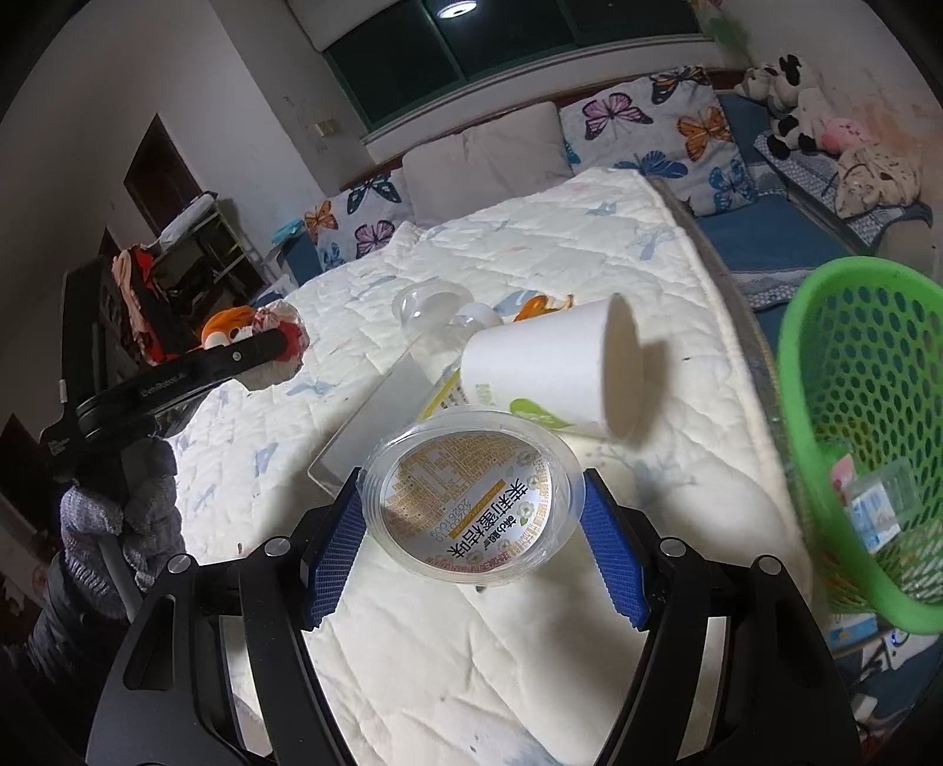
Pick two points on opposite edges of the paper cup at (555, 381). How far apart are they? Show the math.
Real size ~ 5.7 cm
Opposite edges: (538, 317), (569, 432)
Apparent size = sqrt((569 - 538)**2 + (432 - 317)**2) = 119 px
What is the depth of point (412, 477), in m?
0.12
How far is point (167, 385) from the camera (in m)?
0.13
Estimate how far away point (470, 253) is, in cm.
44.3
